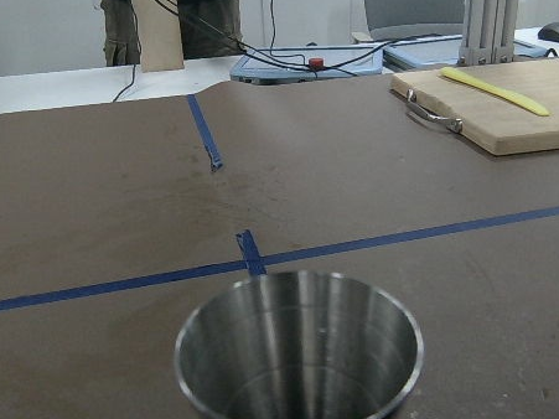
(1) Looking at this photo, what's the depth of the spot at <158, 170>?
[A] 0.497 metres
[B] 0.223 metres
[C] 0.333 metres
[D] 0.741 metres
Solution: [A]
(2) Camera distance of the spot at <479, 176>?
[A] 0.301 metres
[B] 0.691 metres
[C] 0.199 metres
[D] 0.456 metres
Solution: [D]
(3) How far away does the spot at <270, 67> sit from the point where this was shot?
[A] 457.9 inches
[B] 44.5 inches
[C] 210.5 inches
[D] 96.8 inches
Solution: [B]
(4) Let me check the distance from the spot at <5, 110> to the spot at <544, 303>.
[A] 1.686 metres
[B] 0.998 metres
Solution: [B]
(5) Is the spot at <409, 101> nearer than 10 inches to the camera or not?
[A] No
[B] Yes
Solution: [A]
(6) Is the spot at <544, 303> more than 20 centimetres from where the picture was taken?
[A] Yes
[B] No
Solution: [A]
